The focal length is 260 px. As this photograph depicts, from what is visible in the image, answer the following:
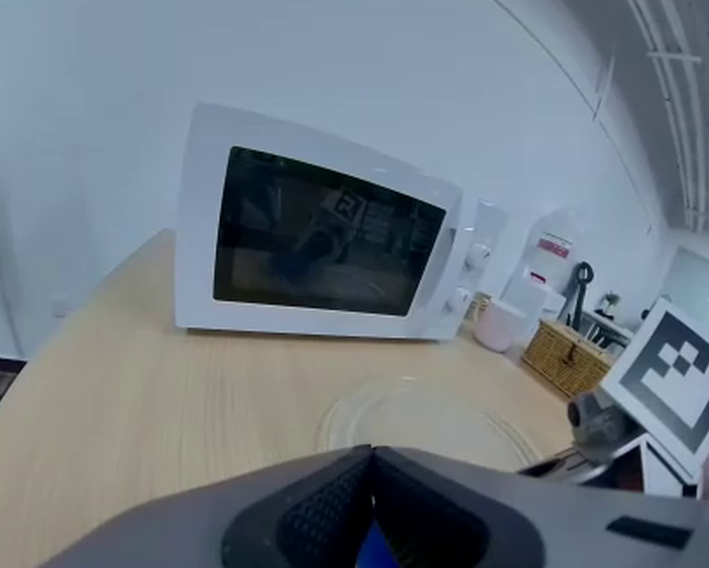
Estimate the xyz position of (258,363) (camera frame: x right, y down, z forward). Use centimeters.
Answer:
(-11.2, 9.0, 28.8)

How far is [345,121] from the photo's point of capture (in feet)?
2.964

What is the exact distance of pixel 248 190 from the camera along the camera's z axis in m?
0.260

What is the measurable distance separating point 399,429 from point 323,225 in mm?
240

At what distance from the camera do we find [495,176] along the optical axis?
1.222 metres

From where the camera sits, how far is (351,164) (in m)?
0.283

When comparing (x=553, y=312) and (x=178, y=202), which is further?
(x=553, y=312)

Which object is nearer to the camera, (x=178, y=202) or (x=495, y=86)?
(x=178, y=202)

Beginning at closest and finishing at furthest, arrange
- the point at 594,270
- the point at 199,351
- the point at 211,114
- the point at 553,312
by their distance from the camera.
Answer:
1. the point at 211,114
2. the point at 199,351
3. the point at 553,312
4. the point at 594,270

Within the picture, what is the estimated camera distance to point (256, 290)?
1.001ft

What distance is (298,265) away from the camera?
313 mm

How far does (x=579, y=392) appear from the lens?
0.378m

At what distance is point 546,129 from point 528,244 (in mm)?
712

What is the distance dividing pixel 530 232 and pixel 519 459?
5.412ft

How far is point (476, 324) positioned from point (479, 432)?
0.320m

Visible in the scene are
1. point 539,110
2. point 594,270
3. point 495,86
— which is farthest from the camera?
point 594,270

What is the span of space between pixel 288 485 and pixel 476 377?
0.398 metres

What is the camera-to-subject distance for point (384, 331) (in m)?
0.392

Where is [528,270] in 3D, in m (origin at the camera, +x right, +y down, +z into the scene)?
(1.114, -0.107, 1.500)

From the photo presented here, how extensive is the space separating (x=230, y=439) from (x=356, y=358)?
200mm

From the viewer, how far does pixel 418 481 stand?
0.213 ft

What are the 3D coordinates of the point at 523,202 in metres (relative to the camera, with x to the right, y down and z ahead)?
(0.975, -0.497, 1.357)

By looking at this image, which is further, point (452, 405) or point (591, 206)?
point (591, 206)
